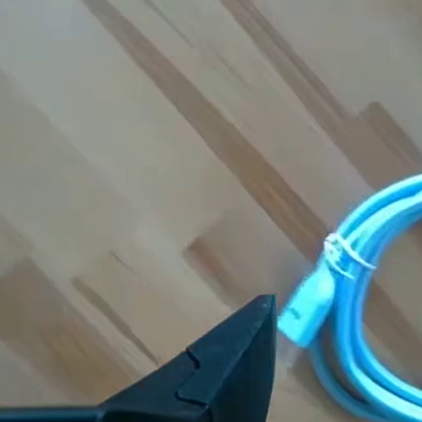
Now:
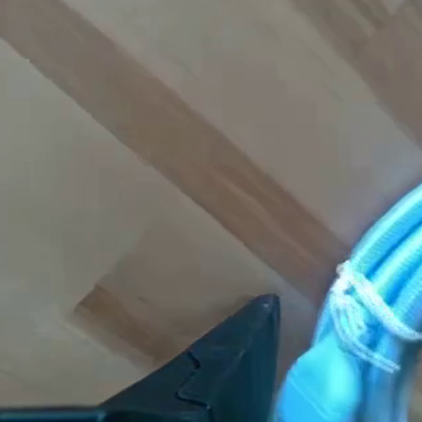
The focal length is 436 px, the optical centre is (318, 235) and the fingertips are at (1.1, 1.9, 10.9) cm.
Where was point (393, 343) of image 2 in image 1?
[355, 267]
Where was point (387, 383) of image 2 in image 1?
[350, 289]
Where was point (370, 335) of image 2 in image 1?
[343, 263]
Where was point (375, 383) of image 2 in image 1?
[343, 291]
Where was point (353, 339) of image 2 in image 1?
[334, 265]
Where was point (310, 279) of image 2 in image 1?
[310, 249]
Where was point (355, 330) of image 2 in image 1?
[336, 261]
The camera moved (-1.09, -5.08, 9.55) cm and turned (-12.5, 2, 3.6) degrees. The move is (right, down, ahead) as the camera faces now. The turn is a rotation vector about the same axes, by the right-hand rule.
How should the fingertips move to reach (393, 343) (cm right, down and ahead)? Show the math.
Match in image 1: (355, 267)
Lens distortion: small
Without the rotation = (355, 267) rotated by (12.5, -2, -3.6) degrees = (339, 170)
Shift in y = 170 − 343 = -173 px
Pixels from centre = 170 − 235 = -65 px
Depth = (focal length × move down − pixels from centre × move ahead) / shift = (436 × (-5.08) − (-65) × 9.55) / (-173) = (-2214.88 − (-620.75)) / (-173) = -1594.13 / (-173) = 9.2 cm
Right of the camera = (x − centre x) × depth / focal length = (393 − 318) × 9.2 / 436 = 1.6 cm
Down from the camera = (y − centre y) × depth / focal length = (343 − 235) × 9.2 / 436 = 2.3 cm
Offset = (right, down, depth) − fingertips = (1.6, 2.3, 9.2) − (1.1, 1.9, 10.9) = (0.5, 0.4, -1.7) cm
Between the fingers? yes
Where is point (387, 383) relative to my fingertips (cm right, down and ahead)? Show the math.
Match in image 1: (350, 289)
Lens distortion: small
Without the rotation = (350, 289) rotated by (12.5, -2, -3.6) degrees = (335, 192)
Shift in y = 192 − 383 = -191 px
Pixels from centre = 192 − 235 = -43 px
Depth = (focal length × move down − pixels from centre × move ahead) / shift = (436 × (-5.08) − (-43) × 9.55) / (-191) = (-2214.88 − (-410.65)) / (-191) = -1804.23 / (-191) = 9.4 cm
Right of the camera = (x − centre x) × depth / focal length = (387 − 318) × 9.4 / 436 = 1.5 cm
Down from the camera = (y − centre y) × depth / focal length = (383 − 235) × 9.4 / 436 = 3.2 cm
Offset = (right, down, depth) − fingertips = (1.5, 3.2, 9.4) − (1.1, 1.9, 10.9) = (0.4, 1.3, -1.5) cm
Between the fingers? yes
